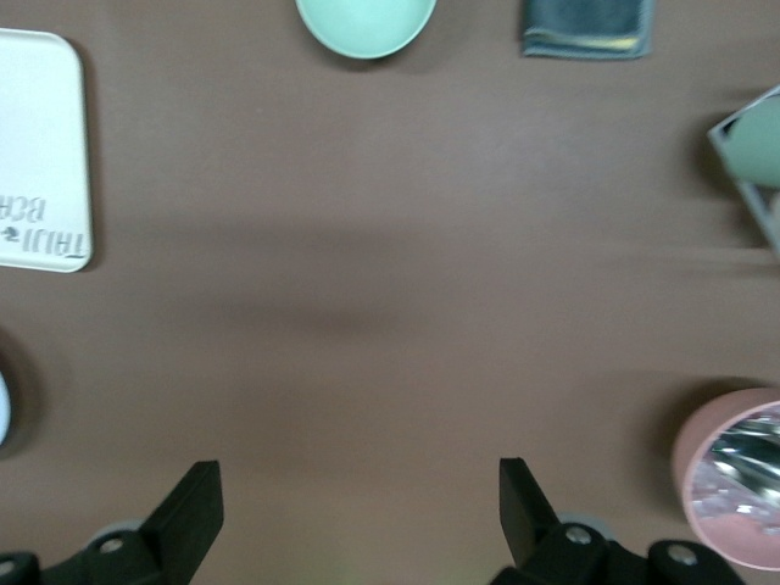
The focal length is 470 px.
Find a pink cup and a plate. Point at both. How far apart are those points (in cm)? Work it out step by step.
Pink cup: pixel (733, 535), depth: about 53.3 cm
Plate: pixel (361, 29), depth: about 48.7 cm
Gap in the image plane: about 69.2 cm
Depth gap = 53.3 - 48.7 = 4.6 cm
Distance = sqrt(gap in the image plane^2 + depth gap^2) = sqrt(69.2^2 + 4.6^2) = 69.4 cm
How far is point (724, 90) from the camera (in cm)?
47.9
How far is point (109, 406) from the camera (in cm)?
62.2
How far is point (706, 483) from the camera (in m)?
0.54
